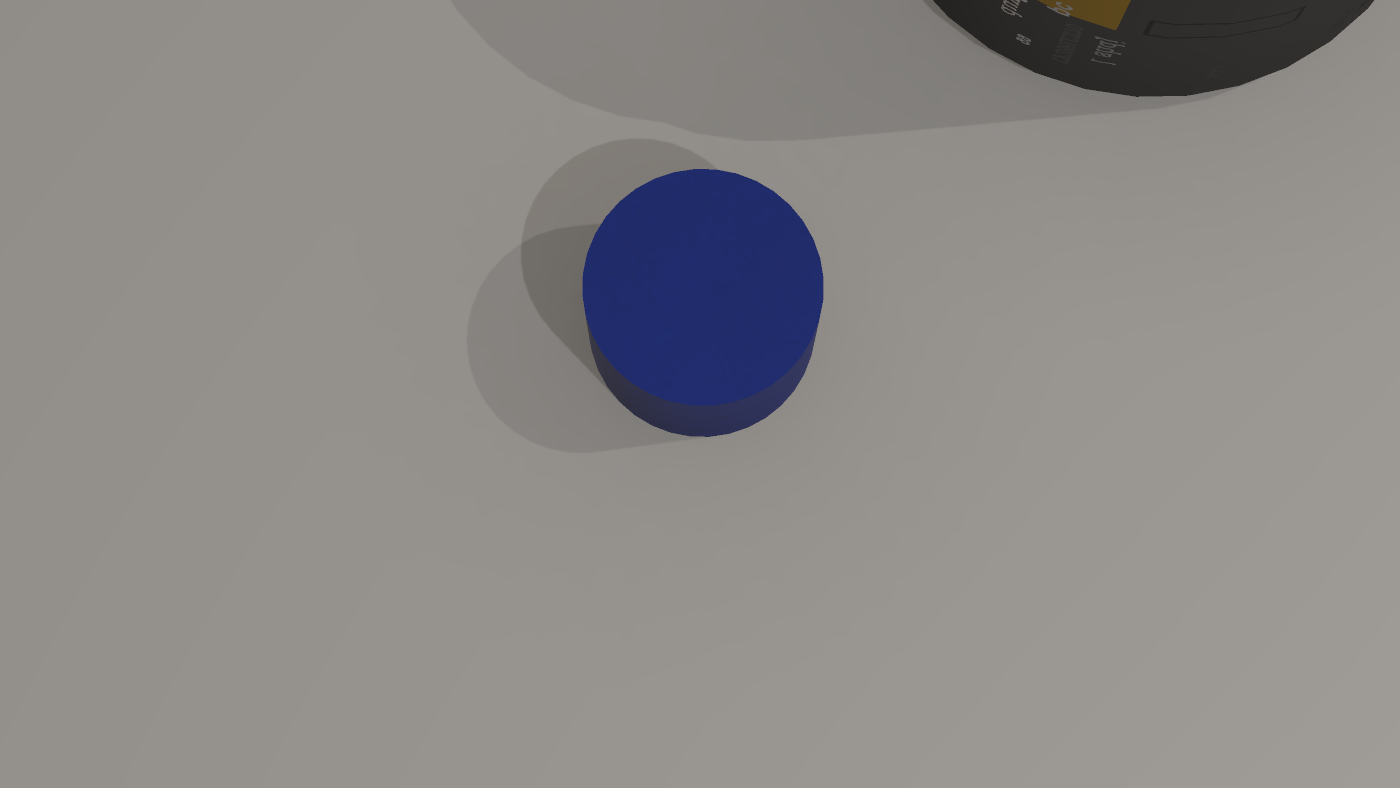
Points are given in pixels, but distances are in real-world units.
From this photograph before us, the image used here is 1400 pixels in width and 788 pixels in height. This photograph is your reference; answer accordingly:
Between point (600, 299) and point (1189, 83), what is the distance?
0.300ft

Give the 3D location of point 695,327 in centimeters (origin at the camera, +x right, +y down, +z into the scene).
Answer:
(-0.1, -0.9, 42.0)

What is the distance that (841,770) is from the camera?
0.437 metres

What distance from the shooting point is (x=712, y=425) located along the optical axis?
435 mm

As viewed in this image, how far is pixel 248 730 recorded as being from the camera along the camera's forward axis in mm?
438

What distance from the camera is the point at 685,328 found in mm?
420

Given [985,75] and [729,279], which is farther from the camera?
[985,75]

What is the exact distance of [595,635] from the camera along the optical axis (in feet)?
1.445

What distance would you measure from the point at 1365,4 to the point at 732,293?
102 millimetres

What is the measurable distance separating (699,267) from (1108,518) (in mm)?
72

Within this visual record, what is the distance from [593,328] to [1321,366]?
0.108m

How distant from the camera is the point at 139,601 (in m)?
0.441

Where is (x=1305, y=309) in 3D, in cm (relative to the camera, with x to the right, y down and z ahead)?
(8.8, -1.2, 44.9)

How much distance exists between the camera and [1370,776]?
43.8 centimetres

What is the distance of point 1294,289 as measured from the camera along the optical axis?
17.68 inches

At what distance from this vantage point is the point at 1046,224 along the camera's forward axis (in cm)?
45.1

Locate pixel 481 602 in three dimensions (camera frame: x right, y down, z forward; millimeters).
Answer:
(-31, 30, 441)

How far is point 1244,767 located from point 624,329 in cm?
10.8
